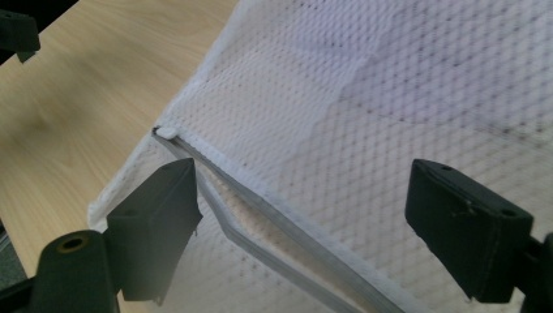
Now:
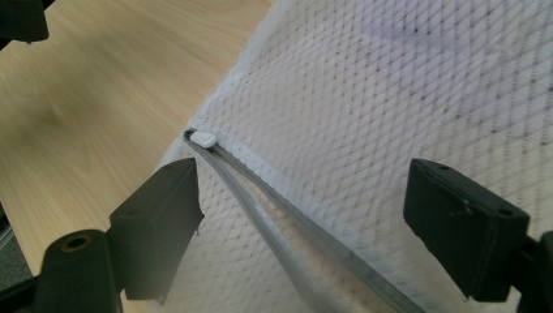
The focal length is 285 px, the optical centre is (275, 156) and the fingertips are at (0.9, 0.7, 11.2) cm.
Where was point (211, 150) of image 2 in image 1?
[174, 142]
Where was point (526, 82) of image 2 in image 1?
[391, 76]
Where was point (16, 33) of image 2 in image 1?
[14, 46]
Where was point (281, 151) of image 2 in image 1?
[228, 140]
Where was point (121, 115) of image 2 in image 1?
[102, 119]
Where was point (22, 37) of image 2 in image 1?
[19, 49]
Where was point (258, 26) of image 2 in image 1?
[213, 43]
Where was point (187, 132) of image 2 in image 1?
[154, 128]
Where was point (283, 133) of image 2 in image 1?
[231, 126]
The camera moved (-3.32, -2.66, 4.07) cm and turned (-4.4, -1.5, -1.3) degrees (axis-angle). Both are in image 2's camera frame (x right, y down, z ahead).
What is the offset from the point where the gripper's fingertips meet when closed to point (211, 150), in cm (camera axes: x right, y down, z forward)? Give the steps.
In image 1: (174, 142)
Lens distortion: small
With the camera's turn undone = (174, 142) rotated by (4.4, 1.5, 1.3) degrees = (182, 118)
Parallax in y = 118 - 150 = -32 px
Pixels from centre = 118 - 156 = -38 px
Depth = (focal length * move down - pixels from centre * move ahead) / parallax = (285 * (-2.66) - (-38) * 4.07) / (-32) = (-758.1 - (-154.66)) / (-32) = -603.44 / (-32) = 18.9 cm
Right of the camera = (x - centre x) * depth / focal length = (211 - 275) * 18.9 / 285 = -4.2 cm
Down from the camera = (y - centre y) * depth / focal length = (150 - 156) * 18.9 / 285 = -0.4 cm
Offset = (right, down, depth) - fingertips = (-4.2, -0.4, 18.9) - (0.9, 0.7, 11.2) = (-5.1, -1.1, 7.7) cm
Between the fingers? no
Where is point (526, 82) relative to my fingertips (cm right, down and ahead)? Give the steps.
In image 1: (391, 76)
Lens distortion: small
With the camera's turn undone = (391, 76) rotated by (4.4, 1.5, 1.3) degrees = (405, 54)
Parallax in x = 405 - 526 = -121 px
Pixels from centre = 405 - 275 = 130 px
Depth = (focal length * move right - pixels from centre * move ahead) / parallax = (285 * (-3.32) - 130 * 4.07) / (-121) = (-946.2 - 529.1) / (-121) = -1475.3 / (-121) = 12.2 cm
Right of the camera = (x - centre x) * depth / focal length = (526 - 275) * 12.2 / 285 = 10.7 cm
Down from the camera = (y - centre y) * depth / focal length = (82 - 156) * 12.2 / 285 = -3.2 cm
Offset = (right, down, depth) - fingertips = (10.7, -3.2, 12.2) - (0.9, 0.7, 11.2) = (9.8, -3.9, 1.0) cm
Between the fingers? no
